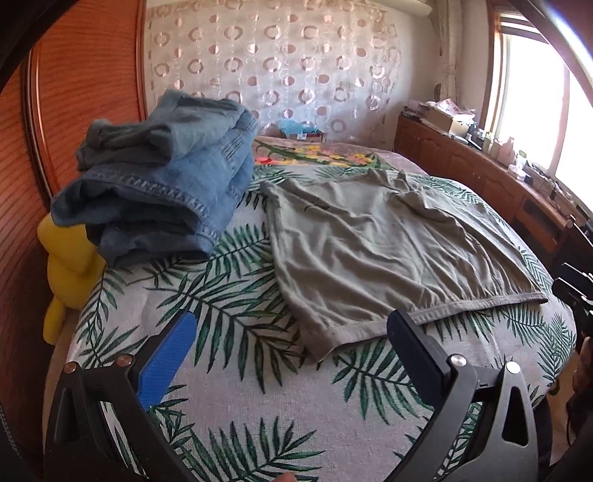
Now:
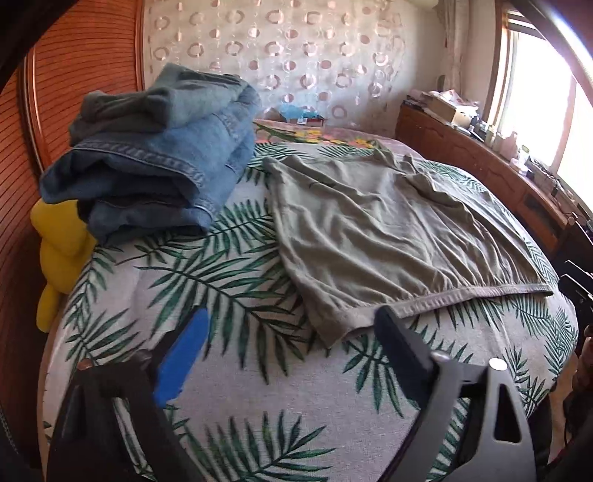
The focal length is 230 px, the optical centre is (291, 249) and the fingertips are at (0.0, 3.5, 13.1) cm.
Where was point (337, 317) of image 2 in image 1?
[325, 335]
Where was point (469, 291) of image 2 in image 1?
[457, 306]
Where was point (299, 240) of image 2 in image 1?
[293, 263]
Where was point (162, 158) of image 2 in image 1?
[166, 190]
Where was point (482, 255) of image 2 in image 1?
[473, 268]
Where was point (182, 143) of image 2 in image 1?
[184, 175]
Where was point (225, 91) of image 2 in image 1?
[222, 119]
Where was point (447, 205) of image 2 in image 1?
[439, 221]
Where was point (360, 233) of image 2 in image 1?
[350, 255]
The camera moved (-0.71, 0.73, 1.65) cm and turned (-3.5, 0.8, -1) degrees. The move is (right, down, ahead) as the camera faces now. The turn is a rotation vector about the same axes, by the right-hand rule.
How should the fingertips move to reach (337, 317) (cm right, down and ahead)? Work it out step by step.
In image 1: (325, 335)
Lens distortion: small
Corrected for the turn = (325, 335) rotated by (3.5, -0.8, 1) degrees = (320, 320)
Disparity in x = 320 − 337 = -17 px
Pixels from centre = 320 − 291 = 29 px
Depth = (focal length × move right − pixels from centre × move ahead) / disparity = (230 × (-0.71) − 29 × 1.65) / (-17) = (-163.3 − 47.85) / (-17) = -211.15 / (-17) = 12.4 cm
Right of the camera ≈ 2.6 cm
Down from the camera ≈ 3.9 cm
From the fingertips = (right, down, depth) − fingertips = (2.6, 3.9, 12.4) − (0.0, 3.5, 13.1) = (2.6, 0.4, -0.7) cm
Would closing now pinch that exact spot? maybe
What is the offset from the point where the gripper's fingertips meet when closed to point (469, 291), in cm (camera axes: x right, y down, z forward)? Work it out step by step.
In image 1: (457, 306)
Lens distortion: too large to triangulate
Depth ≈ 15.2 cm
Right of the camera ≈ 15.5 cm
Down from the camera ≈ 3.7 cm
From the fingertips = (right, down, depth) − fingertips = (15.5, 3.7, 15.2) − (0.0, 3.5, 13.1) = (15.5, 0.2, 2.1) cm
Would closing now pinch that exact spot? no
